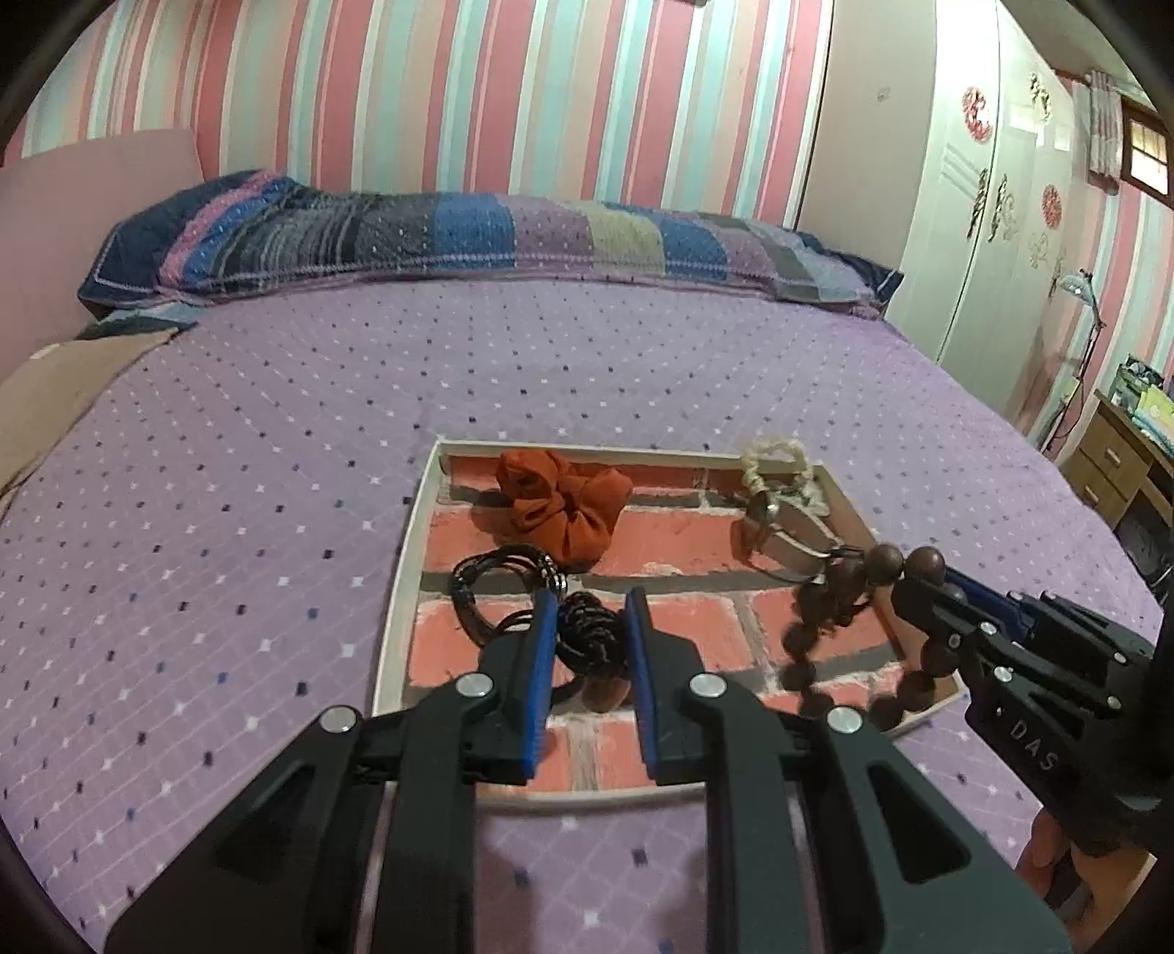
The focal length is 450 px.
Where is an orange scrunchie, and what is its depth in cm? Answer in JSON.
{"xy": [569, 514], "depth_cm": 28.9}
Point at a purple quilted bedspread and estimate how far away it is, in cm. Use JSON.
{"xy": [279, 481], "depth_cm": 30.8}
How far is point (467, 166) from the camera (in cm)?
116.3
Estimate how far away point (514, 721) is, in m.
0.067
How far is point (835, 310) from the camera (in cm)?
106.4
